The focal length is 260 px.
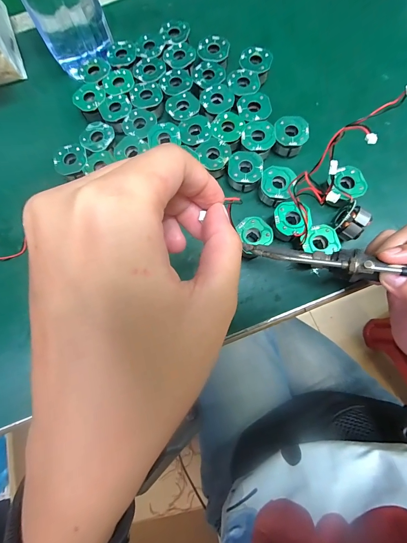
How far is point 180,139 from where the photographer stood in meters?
0.24

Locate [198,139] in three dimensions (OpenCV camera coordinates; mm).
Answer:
(-5, -121, 240)

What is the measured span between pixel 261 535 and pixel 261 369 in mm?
188

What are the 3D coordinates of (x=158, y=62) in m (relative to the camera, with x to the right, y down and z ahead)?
(-0.045, -0.208, 0.262)

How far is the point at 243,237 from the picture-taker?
220 millimetres

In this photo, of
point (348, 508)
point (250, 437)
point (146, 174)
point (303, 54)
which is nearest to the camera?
point (146, 174)

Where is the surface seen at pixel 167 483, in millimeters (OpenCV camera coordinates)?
(-120, 701, 872)

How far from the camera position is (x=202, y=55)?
26.3 cm

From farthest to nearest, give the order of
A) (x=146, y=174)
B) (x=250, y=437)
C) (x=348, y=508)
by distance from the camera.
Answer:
(x=250, y=437) → (x=348, y=508) → (x=146, y=174)

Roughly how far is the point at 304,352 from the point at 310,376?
1.36 inches

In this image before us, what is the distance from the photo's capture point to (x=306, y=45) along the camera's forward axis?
28.6 cm

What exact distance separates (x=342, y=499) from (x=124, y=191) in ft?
0.82

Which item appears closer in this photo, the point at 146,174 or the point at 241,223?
the point at 146,174

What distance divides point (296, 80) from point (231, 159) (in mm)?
129

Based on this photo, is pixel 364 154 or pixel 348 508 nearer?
pixel 348 508

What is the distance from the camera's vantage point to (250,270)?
231 mm

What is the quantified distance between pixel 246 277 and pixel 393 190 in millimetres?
163

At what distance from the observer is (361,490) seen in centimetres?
18.7

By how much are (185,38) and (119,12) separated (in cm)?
10.1

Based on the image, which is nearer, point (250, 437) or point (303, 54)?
point (303, 54)

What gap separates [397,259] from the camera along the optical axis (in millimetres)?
165

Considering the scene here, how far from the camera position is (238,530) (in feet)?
0.68

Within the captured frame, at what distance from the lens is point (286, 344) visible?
41.4cm
